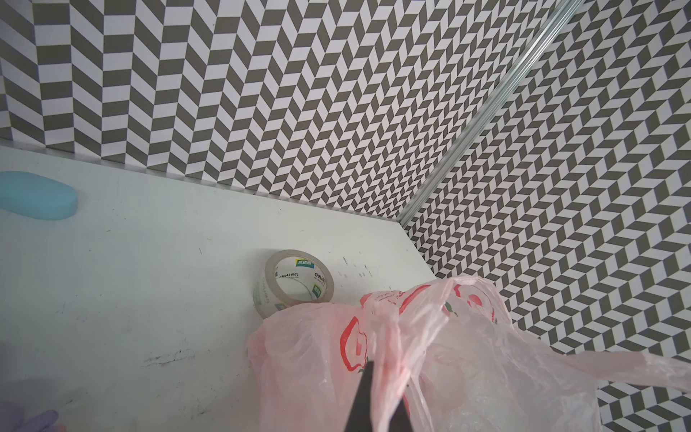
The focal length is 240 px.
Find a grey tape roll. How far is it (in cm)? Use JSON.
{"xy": [293, 270], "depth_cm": 37.7}
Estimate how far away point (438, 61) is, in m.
0.51
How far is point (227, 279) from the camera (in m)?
0.33
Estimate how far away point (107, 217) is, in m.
0.30
